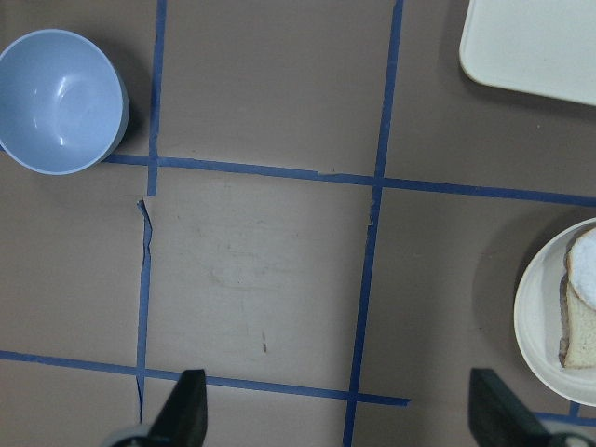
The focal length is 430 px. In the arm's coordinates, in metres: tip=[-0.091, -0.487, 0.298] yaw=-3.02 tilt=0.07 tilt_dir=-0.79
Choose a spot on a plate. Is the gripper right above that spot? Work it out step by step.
Plate: pixel (536, 309)
Where the gripper would land: (325, 260)
Error right in the image: about 0.219 m
Error up in the image: about -0.054 m
Image right, in the arm's axes = (cos(yaw), sin(yaw)) = (cos(-3.02), sin(-3.02)) = (-0.993, -0.121)
Image up, in the arm's axes = (-sin(yaw), cos(yaw)) = (0.121, -0.993)
Move = error right * image right + error up * image up = 0.219 * (-0.993, -0.121) + (-0.054) * (0.121, -0.993) = (-0.224, 0.027) m
Target = tip + move = (-0.091, -0.487) + (-0.224, 0.027) = (-0.315, -0.460) m
Distance to move = sqrt((-0.224)^2 + 0.027^2) = 0.226 m
Lined up (within 0.02 m)? 0.226 >= 0.02, so no
